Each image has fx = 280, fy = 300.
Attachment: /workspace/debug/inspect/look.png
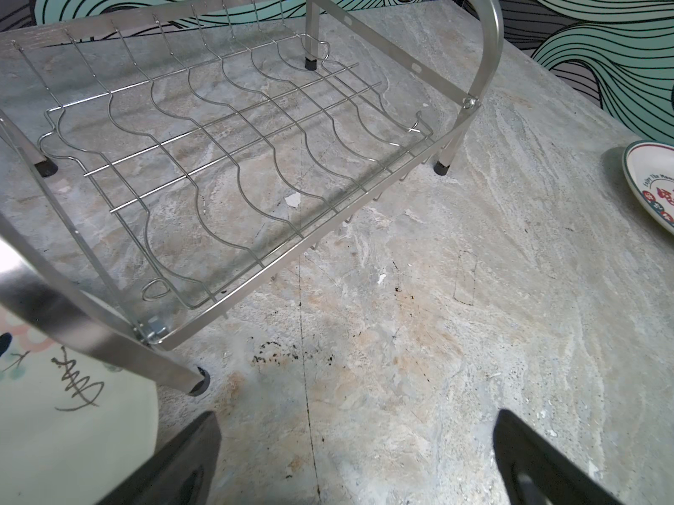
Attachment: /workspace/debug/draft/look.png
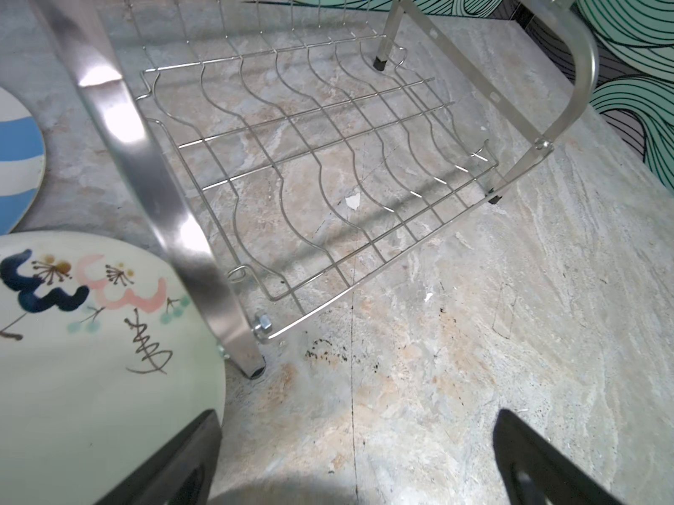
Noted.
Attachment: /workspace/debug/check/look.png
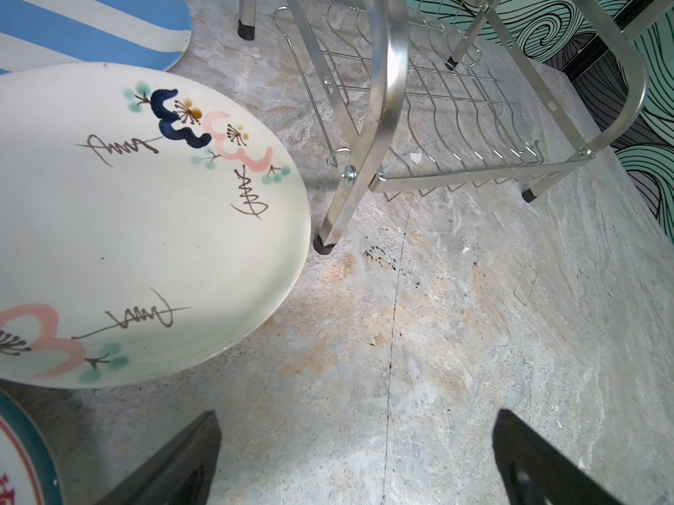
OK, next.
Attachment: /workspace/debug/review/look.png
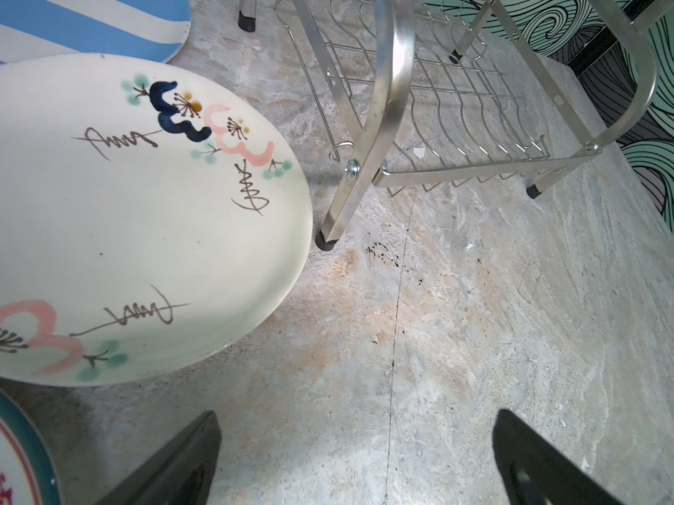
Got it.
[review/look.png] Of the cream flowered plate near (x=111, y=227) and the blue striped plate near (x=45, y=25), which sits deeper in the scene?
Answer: the blue striped plate
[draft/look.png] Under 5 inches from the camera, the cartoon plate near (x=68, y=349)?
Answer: no
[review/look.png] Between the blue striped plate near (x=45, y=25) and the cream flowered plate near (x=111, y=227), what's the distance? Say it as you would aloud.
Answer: six inches
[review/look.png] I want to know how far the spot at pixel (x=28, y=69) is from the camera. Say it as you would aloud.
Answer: seven inches
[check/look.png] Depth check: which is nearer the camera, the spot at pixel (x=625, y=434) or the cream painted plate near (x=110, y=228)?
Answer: the cream painted plate near (x=110, y=228)
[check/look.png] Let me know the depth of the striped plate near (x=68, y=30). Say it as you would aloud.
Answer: nine inches
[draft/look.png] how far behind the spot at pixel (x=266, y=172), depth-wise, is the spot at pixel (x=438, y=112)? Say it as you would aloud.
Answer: four inches
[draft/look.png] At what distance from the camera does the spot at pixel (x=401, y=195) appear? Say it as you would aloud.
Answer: twelve inches
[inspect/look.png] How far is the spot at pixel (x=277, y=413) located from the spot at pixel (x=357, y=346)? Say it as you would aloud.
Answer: three inches
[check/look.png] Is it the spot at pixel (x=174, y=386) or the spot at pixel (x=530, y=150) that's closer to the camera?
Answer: the spot at pixel (x=174, y=386)
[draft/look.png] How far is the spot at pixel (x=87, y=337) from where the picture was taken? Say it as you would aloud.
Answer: seven inches
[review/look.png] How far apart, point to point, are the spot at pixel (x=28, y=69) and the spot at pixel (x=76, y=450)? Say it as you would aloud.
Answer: eight inches
